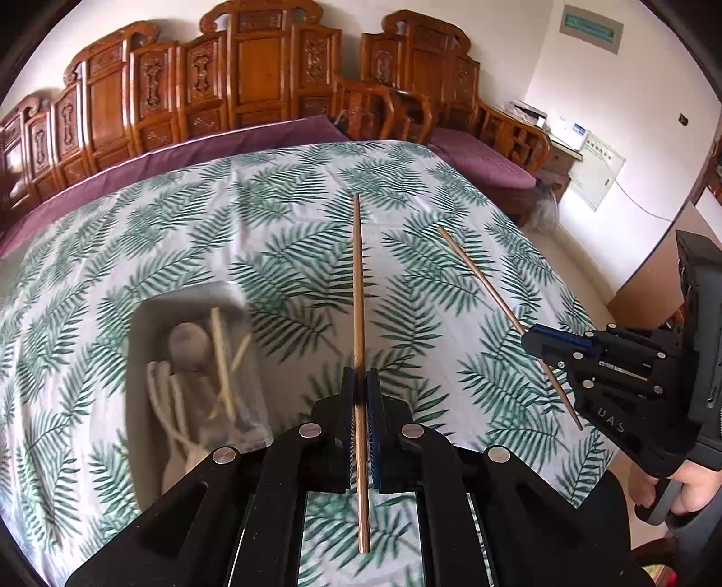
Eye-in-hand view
Give the depth of the surface at (125, 372) relative to the camera.
166 mm.
Which would the camera see as farther away: the surface at (429, 401) or the surface at (336, 108)?
The surface at (336, 108).
Work out whether the surface at (283, 79) or the surface at (137, 179) is the more distant one.
The surface at (283, 79).
what is distance of the surface at (372, 298) to the camera
317 mm.
Camera-to-surface at (547, 458) range?
220 mm.
